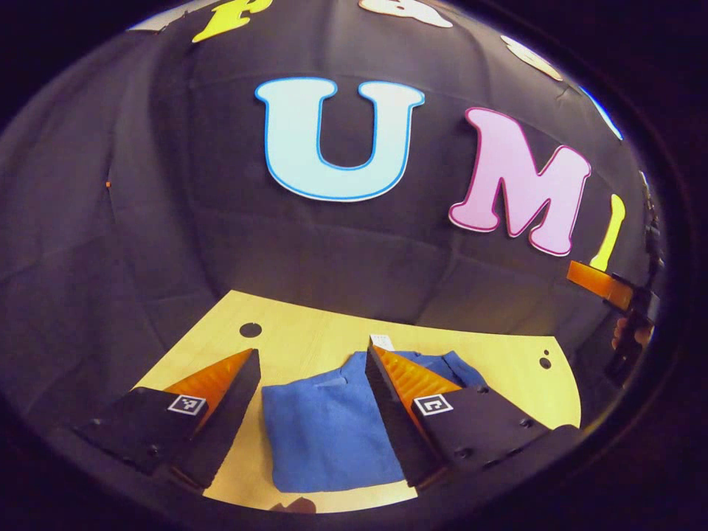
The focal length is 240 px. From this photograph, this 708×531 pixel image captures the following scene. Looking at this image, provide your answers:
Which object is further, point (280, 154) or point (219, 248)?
point (219, 248)

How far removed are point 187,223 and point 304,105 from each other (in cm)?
31.9

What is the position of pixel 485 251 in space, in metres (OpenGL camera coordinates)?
(0.231, 0.029, -0.366)

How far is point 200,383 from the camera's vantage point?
0.084 meters

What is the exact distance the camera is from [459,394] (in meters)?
0.080

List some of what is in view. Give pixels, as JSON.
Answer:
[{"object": "blue garment", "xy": [330, 436]}, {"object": "wooden table", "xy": [313, 340]}]

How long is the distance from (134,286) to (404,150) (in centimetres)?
65.4

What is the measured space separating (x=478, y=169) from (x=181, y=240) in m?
0.545

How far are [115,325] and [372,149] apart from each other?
767 mm

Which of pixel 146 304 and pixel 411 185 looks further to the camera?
pixel 146 304

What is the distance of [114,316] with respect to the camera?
366 mm

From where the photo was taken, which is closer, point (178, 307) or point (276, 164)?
point (276, 164)

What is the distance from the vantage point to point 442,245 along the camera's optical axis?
359 mm

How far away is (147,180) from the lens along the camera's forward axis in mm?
301

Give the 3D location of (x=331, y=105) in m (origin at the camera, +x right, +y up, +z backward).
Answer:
(-0.017, 0.238, -0.241)

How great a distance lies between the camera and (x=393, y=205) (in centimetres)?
31.9

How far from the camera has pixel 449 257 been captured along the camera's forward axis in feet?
1.224

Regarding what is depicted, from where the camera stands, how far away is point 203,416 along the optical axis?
0.058m
